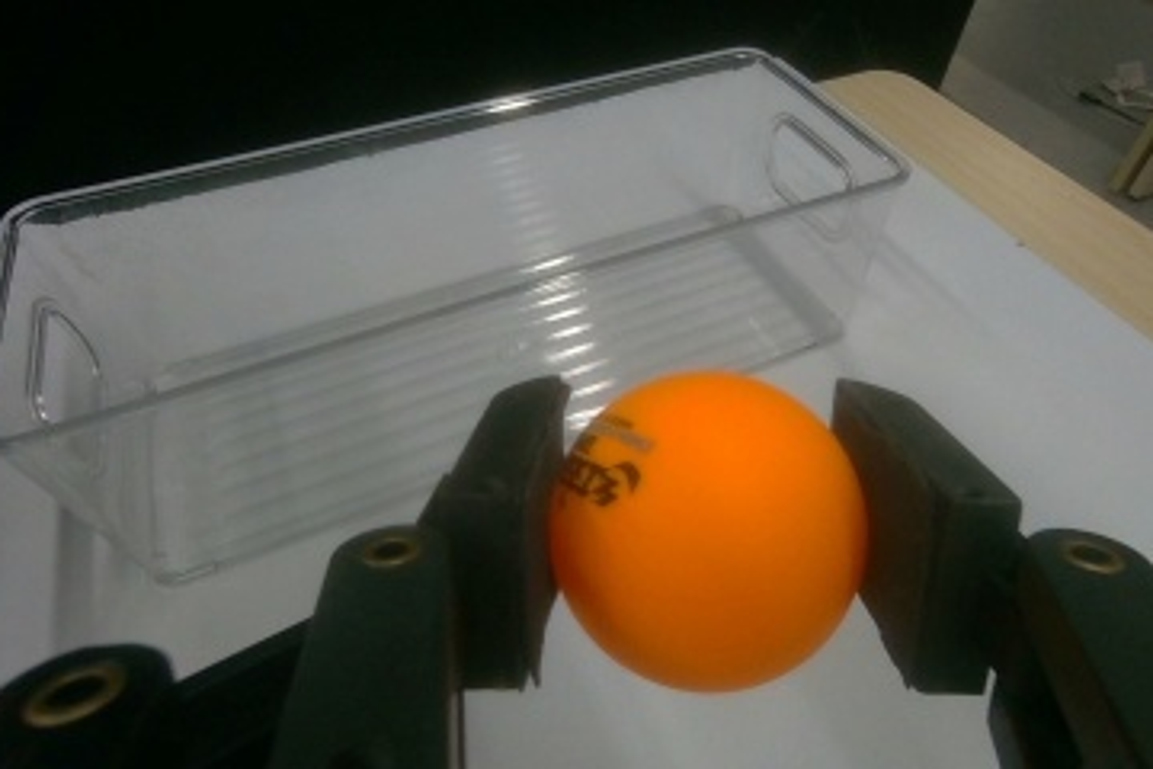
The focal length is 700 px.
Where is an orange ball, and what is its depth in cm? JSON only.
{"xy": [706, 514], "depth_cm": 7.6}
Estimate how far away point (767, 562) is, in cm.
7.6
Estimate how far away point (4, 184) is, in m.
1.028
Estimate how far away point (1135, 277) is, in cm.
33.2
